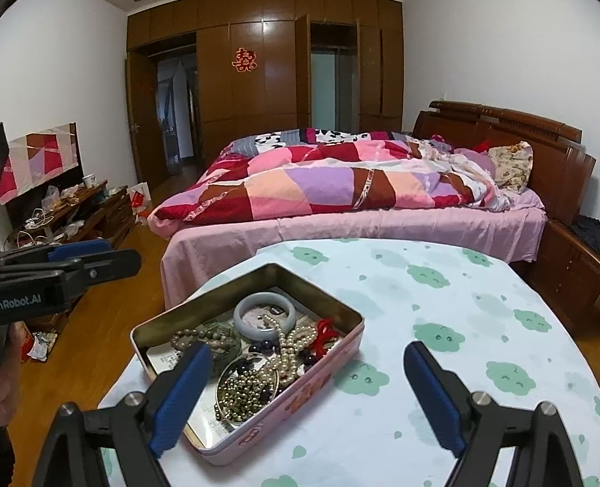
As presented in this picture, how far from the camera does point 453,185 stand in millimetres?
1114

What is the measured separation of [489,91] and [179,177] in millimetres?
4147

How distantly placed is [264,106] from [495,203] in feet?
9.15

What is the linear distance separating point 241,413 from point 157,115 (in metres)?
4.34

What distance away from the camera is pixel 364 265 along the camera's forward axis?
0.40 metres

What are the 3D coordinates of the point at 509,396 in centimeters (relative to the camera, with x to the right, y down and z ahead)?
(22.3, 15.4, 18.0)

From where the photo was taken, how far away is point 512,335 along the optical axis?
0.817 feet

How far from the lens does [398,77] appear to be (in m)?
2.94

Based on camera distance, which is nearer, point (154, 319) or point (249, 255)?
point (154, 319)

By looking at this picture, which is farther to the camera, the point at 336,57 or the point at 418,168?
the point at 336,57

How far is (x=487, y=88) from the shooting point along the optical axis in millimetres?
1625

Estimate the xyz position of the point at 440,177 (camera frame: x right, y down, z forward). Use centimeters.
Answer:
(68.3, -33.9, 114.8)

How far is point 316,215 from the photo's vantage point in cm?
94.5

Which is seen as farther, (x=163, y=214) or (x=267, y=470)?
(x=163, y=214)

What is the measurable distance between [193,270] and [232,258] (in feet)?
0.49

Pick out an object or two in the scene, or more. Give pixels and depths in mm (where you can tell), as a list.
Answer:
- bed [357,227]: 938 mm
- table [443,323]: 288 mm
- gold bead string [244,387]

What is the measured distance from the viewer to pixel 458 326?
280 mm

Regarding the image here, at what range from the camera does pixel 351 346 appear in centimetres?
24.3
